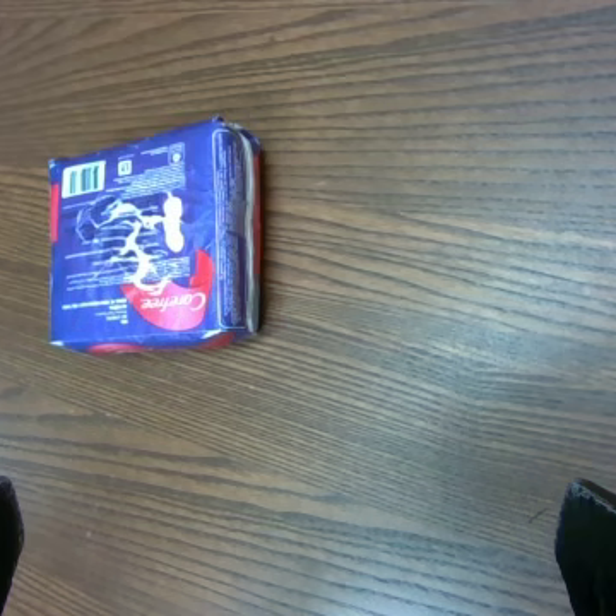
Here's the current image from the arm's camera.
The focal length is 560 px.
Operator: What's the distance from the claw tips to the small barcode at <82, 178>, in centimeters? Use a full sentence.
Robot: The gap from the gripper tips to the small barcode at <82, 178> is around 28.5 centimeters.
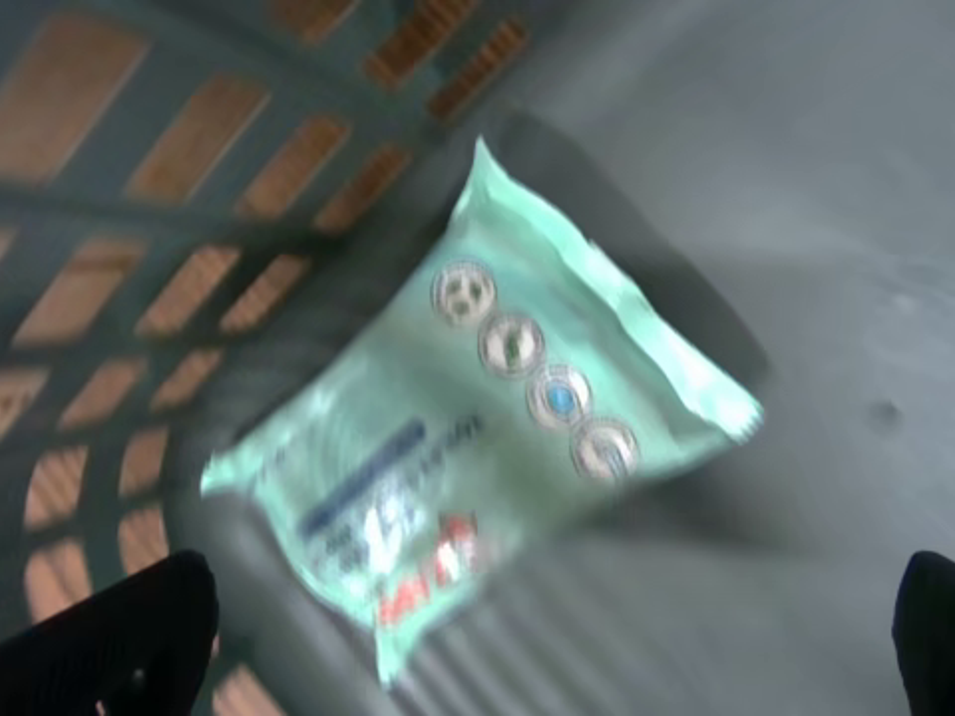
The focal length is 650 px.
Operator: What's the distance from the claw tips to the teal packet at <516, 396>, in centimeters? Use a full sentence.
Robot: The gap from the gripper tips to the teal packet at <516, 396> is around 5.6 centimeters.
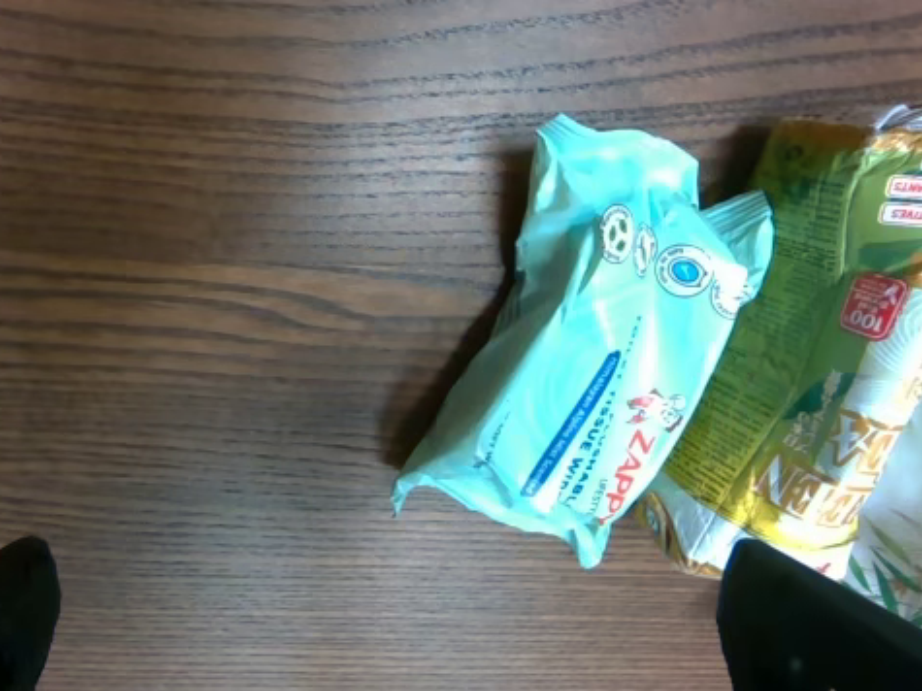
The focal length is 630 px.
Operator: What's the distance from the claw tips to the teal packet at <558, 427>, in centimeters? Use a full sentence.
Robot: The gap from the gripper tips to the teal packet at <558, 427> is around 9.6 centimeters.
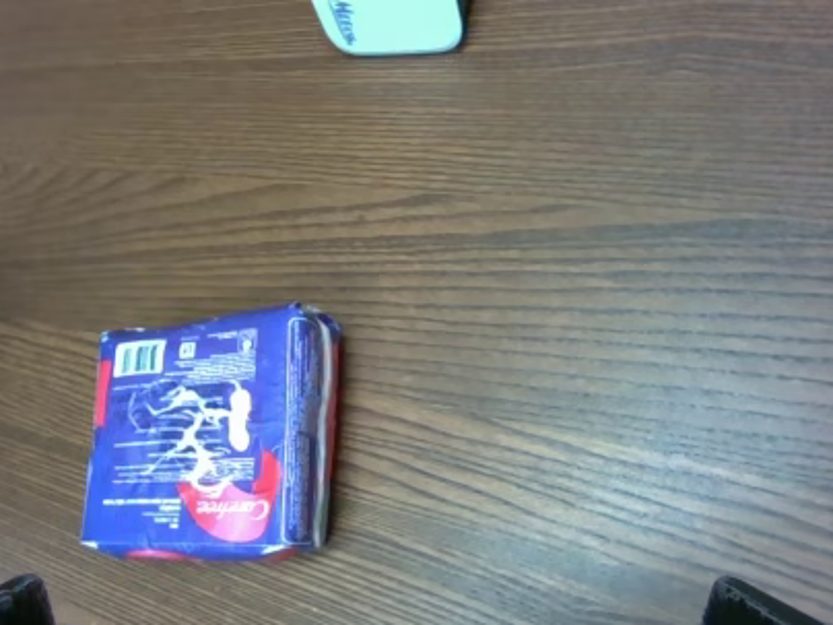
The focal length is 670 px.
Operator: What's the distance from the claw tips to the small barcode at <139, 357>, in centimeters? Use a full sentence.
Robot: The gap from the gripper tips to the small barcode at <139, 357> is around 29.0 centimeters.
